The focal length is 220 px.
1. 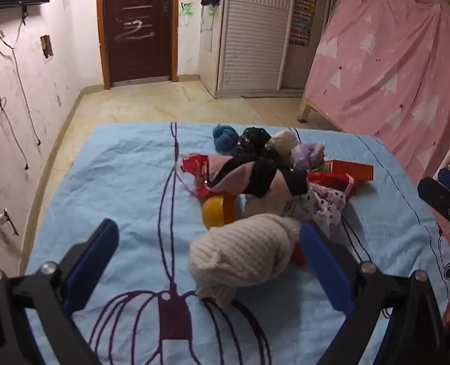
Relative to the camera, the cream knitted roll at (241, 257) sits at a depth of 0.13 m.
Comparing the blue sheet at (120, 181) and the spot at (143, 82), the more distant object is the spot at (143, 82).
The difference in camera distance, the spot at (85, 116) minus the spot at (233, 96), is -0.50 m.
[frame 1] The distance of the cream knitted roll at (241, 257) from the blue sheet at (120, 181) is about 0.18 m.
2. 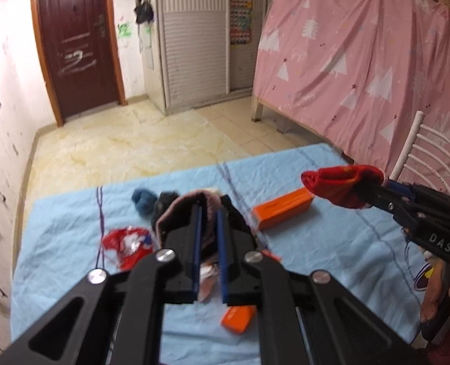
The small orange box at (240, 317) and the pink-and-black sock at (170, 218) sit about 0.13 m from each other.
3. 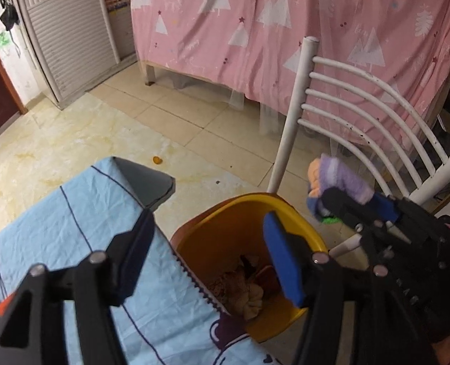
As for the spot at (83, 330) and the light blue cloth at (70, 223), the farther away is the light blue cloth at (70, 223).
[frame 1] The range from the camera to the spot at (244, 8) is 1.53 m.
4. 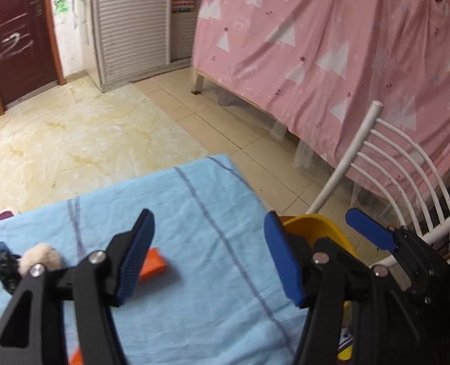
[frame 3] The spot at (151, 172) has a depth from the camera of 0.39 m.
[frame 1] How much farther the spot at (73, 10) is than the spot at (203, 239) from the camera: 1.17 m.
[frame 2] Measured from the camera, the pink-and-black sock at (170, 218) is 0.12 m away.
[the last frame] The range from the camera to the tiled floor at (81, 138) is 1.32 m.
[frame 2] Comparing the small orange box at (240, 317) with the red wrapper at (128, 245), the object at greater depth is the red wrapper.
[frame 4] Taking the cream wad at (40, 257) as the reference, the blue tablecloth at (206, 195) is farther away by 0.13 m.
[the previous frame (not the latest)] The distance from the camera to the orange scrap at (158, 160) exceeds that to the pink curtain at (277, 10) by 0.42 m.
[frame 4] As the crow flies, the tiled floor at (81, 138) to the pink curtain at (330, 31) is 1.77 m.
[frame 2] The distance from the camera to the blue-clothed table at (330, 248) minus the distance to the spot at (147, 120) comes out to -1.76 m.
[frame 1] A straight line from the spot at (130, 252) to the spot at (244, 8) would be 2.13 m long.
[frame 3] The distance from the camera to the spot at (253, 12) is 0.88 m.
